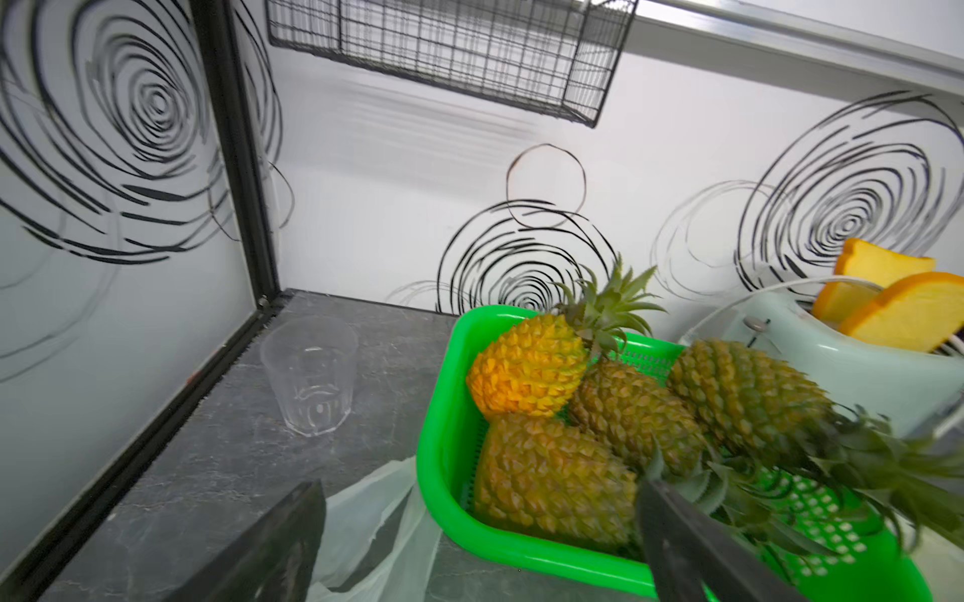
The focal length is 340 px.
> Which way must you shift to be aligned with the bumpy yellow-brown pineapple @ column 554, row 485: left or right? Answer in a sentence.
To bring the tool in line with the bumpy yellow-brown pineapple @ column 554, row 485, nudge it right.
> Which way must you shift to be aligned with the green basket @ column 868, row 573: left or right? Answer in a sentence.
To bring the tool in line with the green basket @ column 868, row 573, nudge it right.
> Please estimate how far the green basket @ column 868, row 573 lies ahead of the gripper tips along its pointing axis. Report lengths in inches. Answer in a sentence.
The forward distance from the fingertips along the gripper's axis to the green basket @ column 868, row 573 is 3.0 inches.
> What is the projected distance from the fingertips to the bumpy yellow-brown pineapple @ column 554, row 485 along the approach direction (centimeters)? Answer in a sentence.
Depth-wise, along the approach, the bumpy yellow-brown pineapple @ column 554, row 485 lies in front of the fingers by 9.9 centimeters.
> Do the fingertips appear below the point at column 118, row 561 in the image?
No.
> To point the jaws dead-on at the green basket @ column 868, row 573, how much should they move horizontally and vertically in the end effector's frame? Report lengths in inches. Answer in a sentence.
To line the gripper up with the green basket @ column 868, row 573 in its own frame, it should move 11.6 inches right and 7.7 inches down.
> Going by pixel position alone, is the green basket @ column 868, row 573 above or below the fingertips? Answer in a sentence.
In the image, the green basket @ column 868, row 573 is below the fingertips.
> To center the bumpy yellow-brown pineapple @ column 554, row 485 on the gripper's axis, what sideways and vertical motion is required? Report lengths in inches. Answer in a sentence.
The alignment correction needed for the bumpy yellow-brown pineapple @ column 554, row 485 in the gripper's frame is 2.1 inches right and 5.2 inches down.
